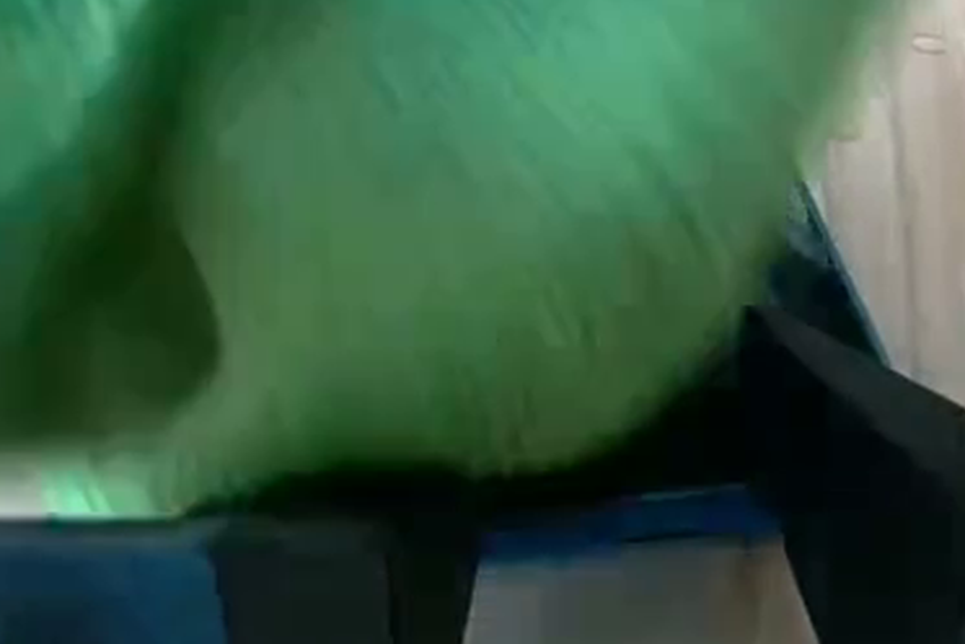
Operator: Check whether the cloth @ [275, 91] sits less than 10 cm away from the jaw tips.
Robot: yes
